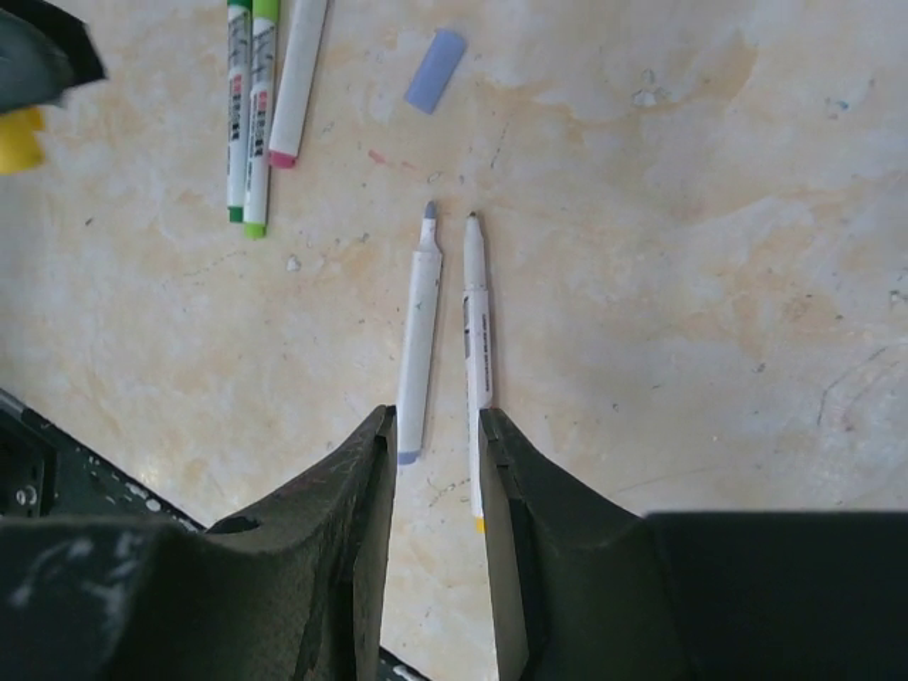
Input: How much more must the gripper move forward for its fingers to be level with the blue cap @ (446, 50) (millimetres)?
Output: approximately 147 millimetres
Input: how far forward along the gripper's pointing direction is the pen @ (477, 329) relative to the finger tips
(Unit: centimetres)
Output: approximately 6.6 centimetres
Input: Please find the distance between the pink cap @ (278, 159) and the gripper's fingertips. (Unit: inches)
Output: approximately 6.7 inches
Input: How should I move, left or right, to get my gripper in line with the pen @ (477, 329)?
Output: right
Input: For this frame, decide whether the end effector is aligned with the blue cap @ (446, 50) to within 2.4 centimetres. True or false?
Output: false
